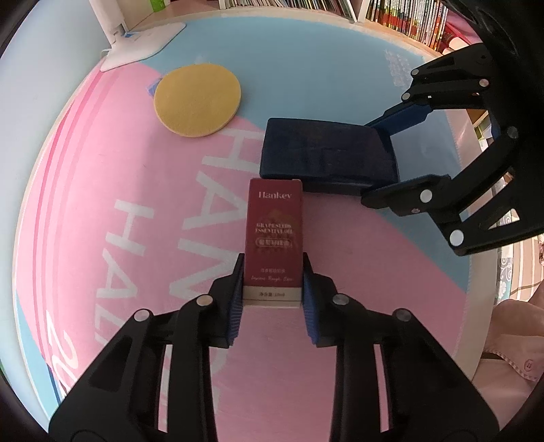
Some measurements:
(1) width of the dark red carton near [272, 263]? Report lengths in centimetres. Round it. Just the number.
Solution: 3
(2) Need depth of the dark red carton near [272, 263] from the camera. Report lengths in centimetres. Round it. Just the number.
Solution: 10
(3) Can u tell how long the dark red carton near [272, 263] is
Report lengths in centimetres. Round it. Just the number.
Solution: 7
